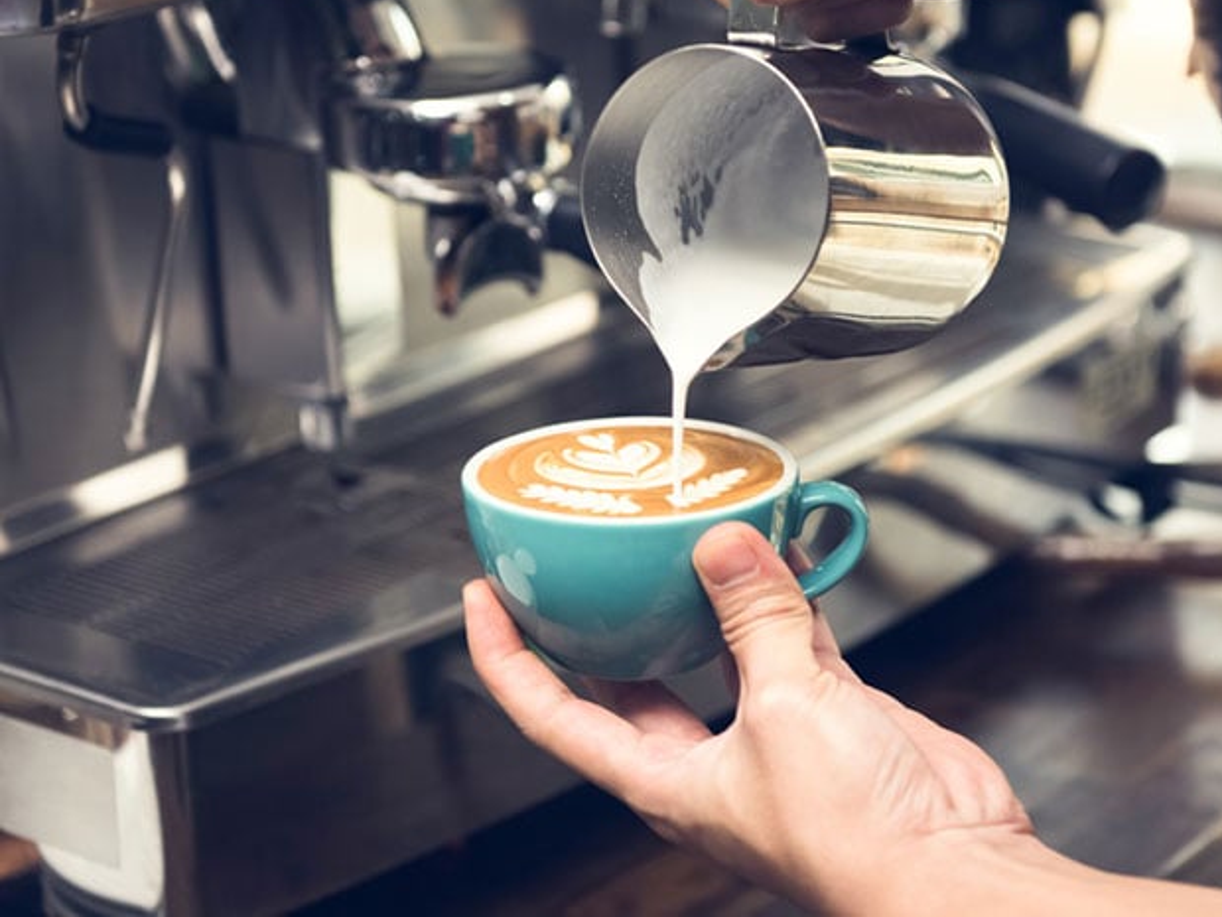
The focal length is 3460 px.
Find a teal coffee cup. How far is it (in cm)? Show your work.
Position in the image: (635, 535)
Edges: (477, 551), (864, 507)
Size in pixels = sqrt((864 - 477)^2 + (551 - 507)^2) = 389 px
Real size: about 11.9 cm
Depth = focal length * real size / size in pixels = 3460 * 11.9 / 389 = 105.8 cm
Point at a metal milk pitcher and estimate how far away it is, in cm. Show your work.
Position in the image: (795, 194)
Edges: (586, 170), (1008, 213)
Size in pixels = sqrt((1008 - 586)^2 + (213 - 170)^2) = 424 px
Real size: about 13.2 cm
Depth = focal length * real size / size in pixels = 3460 * 13.2 / 424 = 107.7 cm
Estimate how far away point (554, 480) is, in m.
1.08
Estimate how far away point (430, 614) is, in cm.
119.7
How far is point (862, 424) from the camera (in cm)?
136.6
